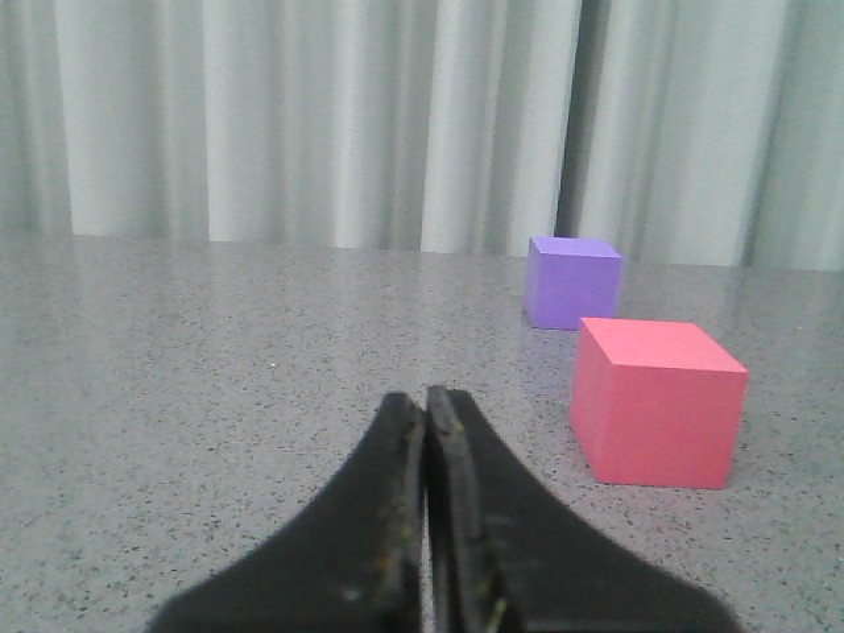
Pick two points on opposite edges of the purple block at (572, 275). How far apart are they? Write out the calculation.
True span ≈ 7.3 cm
Opposite edges: (569, 329), (575, 238)
Span in the image = √((575 − 569)² + (329 − 238)²) = 91 px
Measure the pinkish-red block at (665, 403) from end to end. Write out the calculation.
True span ≈ 8.1 cm
Opposite edges: (572, 398), (740, 408)
Span in the image = √((740 − 572)² + (408 − 398)²) = 168 px
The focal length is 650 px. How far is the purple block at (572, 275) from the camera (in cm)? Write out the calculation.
Depth = focal length × true span / span in the image = 650 × 7.3 / 91 = 52.1 cm
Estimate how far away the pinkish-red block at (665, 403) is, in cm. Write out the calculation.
Depth = focal length × true span / span in the image = 650 × 8.1 / 168 = 31.3 cm
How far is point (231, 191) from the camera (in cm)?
69.9
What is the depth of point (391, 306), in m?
0.53
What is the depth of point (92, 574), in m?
0.23
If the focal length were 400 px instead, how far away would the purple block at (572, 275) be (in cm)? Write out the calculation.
Depth = focal length × true span / span in the image = 400 × 7.3 / 91 = 32.1 cm
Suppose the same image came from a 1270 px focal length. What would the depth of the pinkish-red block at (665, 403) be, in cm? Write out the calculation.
Depth = focal length × true span / span in the image = 1270 × 8.1 / 168 = 61.2 cm
